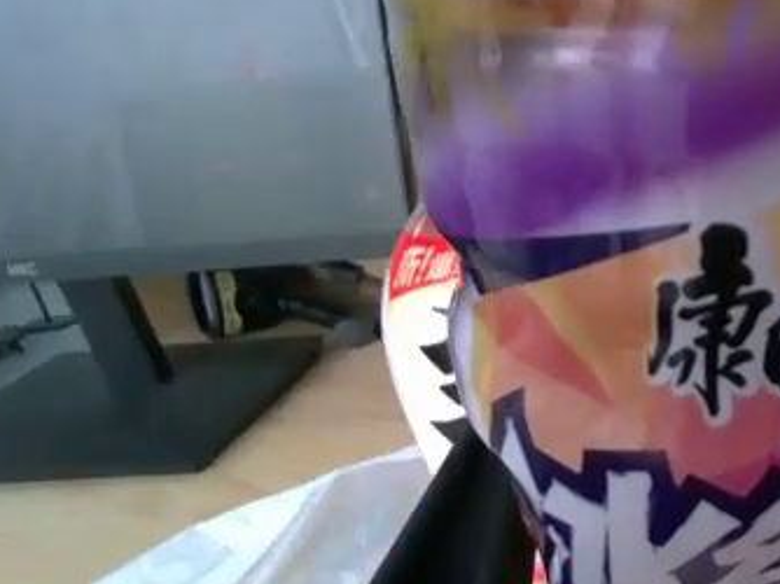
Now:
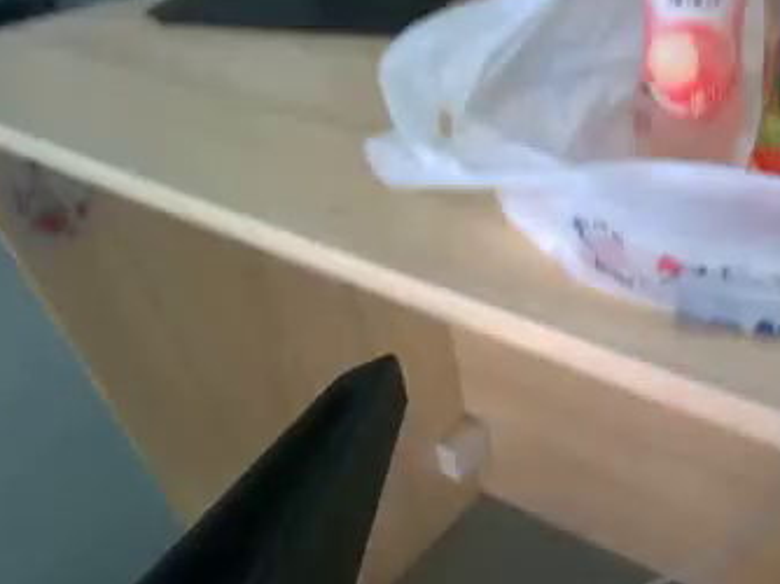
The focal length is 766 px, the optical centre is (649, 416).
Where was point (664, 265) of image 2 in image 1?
out of view
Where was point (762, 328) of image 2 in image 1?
out of view
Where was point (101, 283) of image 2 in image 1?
out of view
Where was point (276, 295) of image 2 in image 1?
out of view
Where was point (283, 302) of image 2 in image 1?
out of view
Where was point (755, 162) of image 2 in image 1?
out of view
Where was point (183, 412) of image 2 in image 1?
out of view
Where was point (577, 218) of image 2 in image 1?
out of view
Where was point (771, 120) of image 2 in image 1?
out of view
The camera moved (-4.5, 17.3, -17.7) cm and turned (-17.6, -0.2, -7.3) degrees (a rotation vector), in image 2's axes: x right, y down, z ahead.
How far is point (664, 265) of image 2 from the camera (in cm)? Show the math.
Same point in image 1: out of view, so can't triangulate
Estimated depth ≈ 33.8 cm
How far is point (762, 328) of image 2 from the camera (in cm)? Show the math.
Same point in image 1: out of view, so can't triangulate
Estimated depth ≈ 33.3 cm
